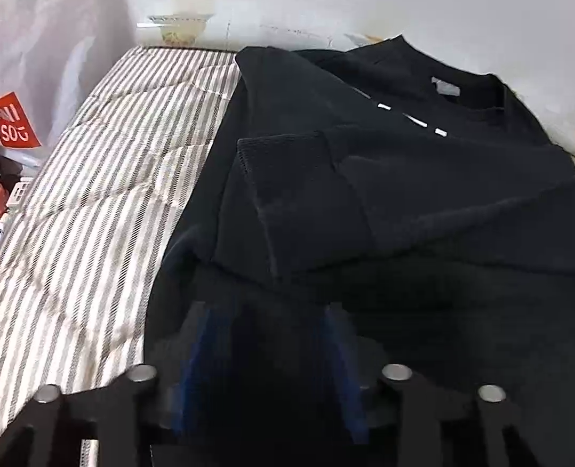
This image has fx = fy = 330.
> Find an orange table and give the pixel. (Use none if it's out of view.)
none
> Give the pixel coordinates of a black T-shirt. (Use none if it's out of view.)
(407, 198)
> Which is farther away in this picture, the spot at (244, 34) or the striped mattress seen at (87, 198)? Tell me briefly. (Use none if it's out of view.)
Probably the spot at (244, 34).
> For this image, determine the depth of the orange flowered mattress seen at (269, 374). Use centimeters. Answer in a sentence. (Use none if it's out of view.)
none
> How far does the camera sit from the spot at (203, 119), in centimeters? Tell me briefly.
26.4 centimeters from the camera.
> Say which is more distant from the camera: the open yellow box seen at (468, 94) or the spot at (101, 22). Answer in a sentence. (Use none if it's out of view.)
none
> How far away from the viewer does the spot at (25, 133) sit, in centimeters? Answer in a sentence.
It's roughly 29.8 centimeters from the lens.
